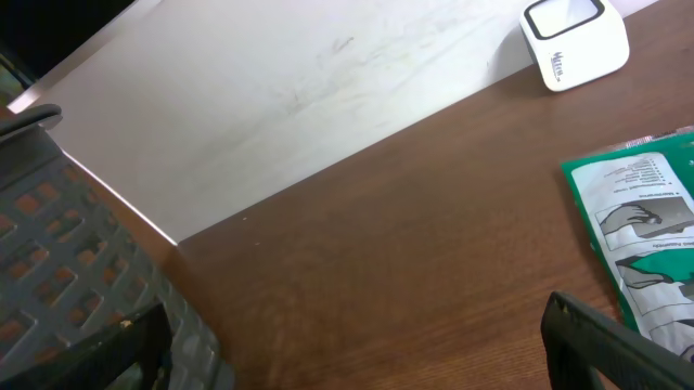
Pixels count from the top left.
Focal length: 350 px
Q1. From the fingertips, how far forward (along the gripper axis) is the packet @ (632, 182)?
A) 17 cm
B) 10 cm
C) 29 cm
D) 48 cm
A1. A

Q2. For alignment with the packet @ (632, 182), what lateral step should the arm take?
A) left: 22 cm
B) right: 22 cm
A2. B

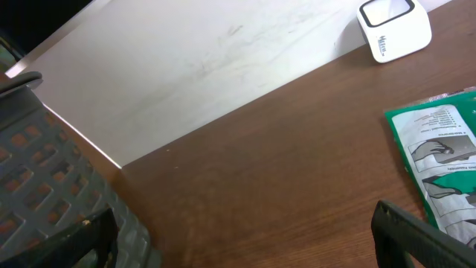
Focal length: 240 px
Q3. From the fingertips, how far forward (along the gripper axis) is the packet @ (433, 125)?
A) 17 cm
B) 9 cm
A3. A

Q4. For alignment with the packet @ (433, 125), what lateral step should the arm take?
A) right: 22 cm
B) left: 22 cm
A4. A

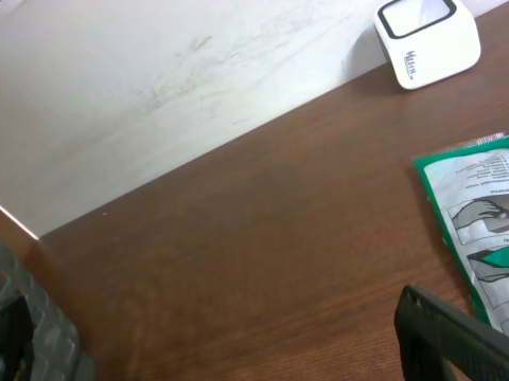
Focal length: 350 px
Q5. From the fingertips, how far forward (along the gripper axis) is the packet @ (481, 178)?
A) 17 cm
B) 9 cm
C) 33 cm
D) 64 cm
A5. A

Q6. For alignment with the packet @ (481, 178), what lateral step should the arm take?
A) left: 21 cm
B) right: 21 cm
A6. B

